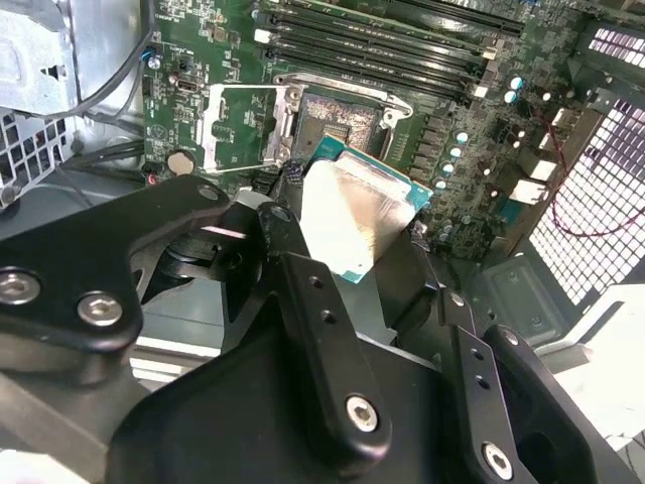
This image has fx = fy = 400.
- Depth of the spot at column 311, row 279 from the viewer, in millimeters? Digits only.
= 87
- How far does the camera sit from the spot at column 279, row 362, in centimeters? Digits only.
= 7.3
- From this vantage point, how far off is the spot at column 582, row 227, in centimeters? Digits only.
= 25.7
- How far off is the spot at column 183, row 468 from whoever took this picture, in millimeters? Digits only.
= 51
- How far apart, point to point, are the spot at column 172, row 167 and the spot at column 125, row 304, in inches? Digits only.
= 10.9
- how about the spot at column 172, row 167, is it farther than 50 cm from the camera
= no
